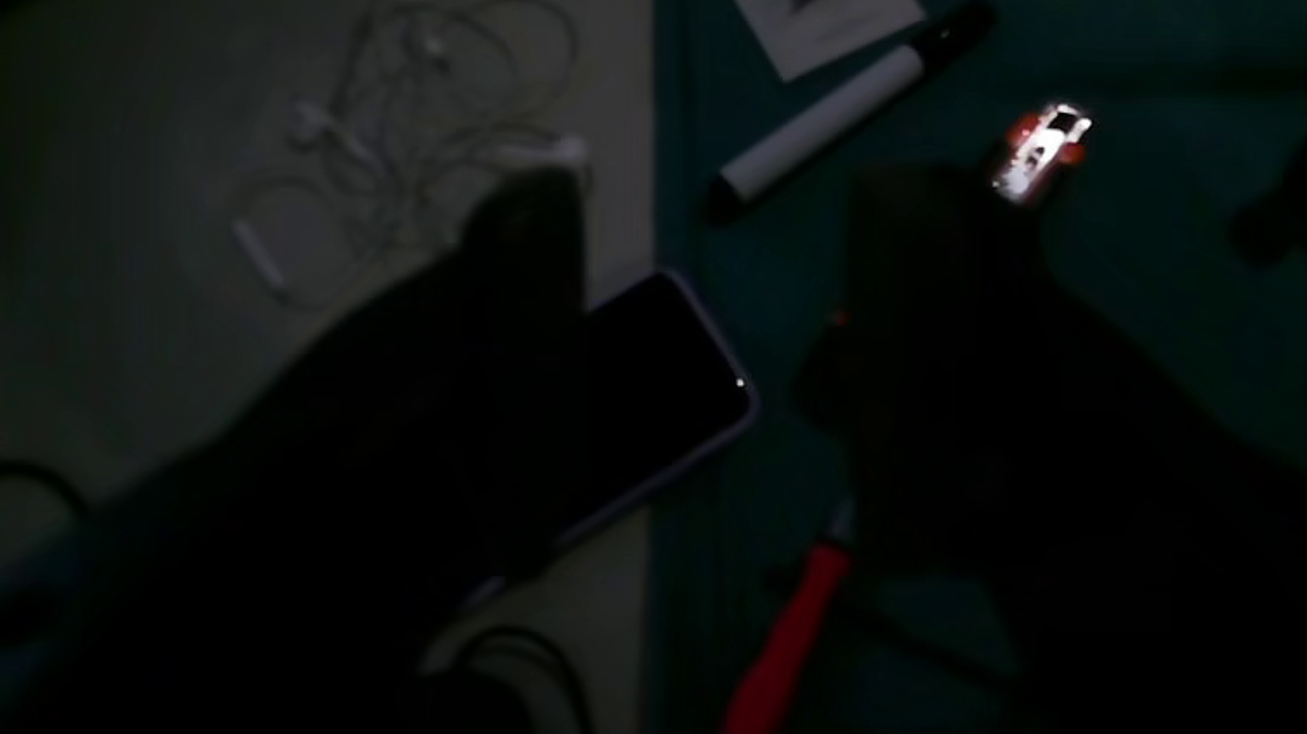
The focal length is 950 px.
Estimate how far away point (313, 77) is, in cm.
40.2
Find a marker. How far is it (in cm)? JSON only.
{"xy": [886, 80], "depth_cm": 38.5}
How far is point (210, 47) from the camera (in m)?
0.405
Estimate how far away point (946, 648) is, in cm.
33.8
